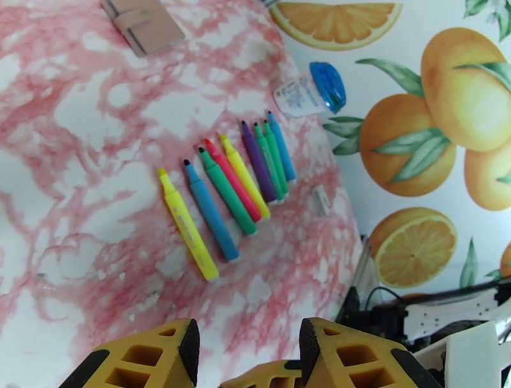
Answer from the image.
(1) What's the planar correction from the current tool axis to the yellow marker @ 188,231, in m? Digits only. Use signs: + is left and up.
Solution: +0.061, -0.062
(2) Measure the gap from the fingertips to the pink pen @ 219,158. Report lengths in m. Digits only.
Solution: 0.242
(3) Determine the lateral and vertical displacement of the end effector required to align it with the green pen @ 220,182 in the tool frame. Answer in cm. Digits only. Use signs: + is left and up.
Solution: +3.4, -4.1
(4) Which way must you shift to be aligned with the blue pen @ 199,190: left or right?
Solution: left
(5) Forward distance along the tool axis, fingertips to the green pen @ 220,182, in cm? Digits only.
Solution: 22.1
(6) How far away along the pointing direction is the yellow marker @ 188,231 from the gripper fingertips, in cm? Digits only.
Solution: 15.5
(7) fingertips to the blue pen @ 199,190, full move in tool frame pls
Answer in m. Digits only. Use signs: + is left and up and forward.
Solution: +0.053, -0.037, +0.192
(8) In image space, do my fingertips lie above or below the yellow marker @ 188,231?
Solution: below
